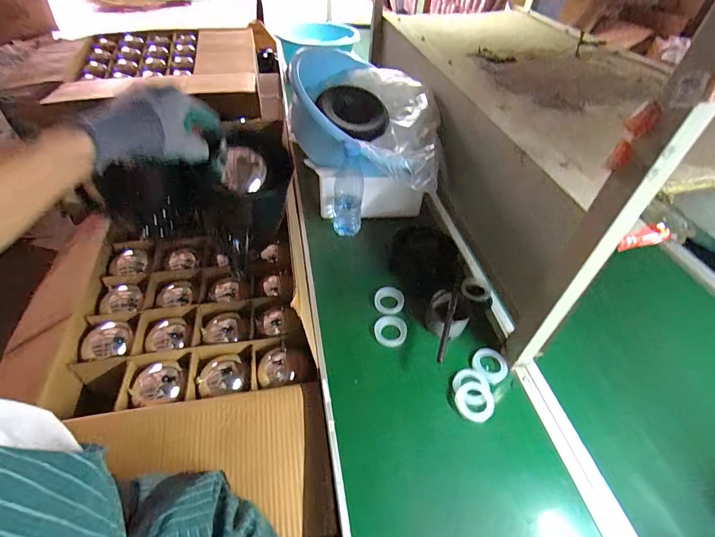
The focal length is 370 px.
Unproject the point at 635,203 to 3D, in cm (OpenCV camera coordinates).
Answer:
(30.1, -7.0, 39.9)

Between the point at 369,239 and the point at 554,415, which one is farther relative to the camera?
the point at 369,239

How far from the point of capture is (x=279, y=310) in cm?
78.6

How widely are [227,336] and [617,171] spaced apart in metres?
0.701

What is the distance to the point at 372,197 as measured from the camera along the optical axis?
849 millimetres

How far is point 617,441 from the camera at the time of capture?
60.1 centimetres

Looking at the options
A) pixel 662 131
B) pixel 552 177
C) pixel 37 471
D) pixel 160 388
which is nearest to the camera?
pixel 37 471

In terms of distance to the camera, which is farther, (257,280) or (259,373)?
(257,280)

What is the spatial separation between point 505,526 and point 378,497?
18.0 cm

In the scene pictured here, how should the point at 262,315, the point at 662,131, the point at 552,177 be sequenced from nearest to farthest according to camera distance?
the point at 662,131, the point at 552,177, the point at 262,315

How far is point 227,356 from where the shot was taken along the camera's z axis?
70.5 cm

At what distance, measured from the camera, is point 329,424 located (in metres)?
0.568

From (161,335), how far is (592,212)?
0.771 m

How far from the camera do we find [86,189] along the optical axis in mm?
514

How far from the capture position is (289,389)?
2.062 feet

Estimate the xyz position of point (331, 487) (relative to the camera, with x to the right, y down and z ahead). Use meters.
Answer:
(-0.039, 0.324, 0.546)

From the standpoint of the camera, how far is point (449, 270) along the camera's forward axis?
29.44 inches

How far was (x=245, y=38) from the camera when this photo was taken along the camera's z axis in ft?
5.218

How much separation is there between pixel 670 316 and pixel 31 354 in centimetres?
141.6

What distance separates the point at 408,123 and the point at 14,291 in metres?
0.919

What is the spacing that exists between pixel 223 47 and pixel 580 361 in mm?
1757

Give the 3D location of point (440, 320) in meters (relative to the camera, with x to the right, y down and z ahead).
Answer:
(0.155, 0.098, 0.689)
